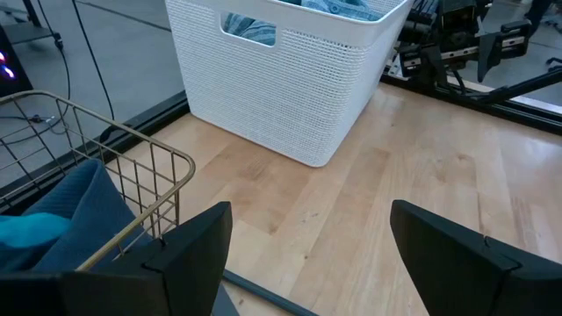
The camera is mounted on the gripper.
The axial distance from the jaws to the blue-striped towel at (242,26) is 33.6cm.
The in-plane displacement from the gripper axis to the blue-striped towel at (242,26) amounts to 6.7cm left and 9.6cm up.
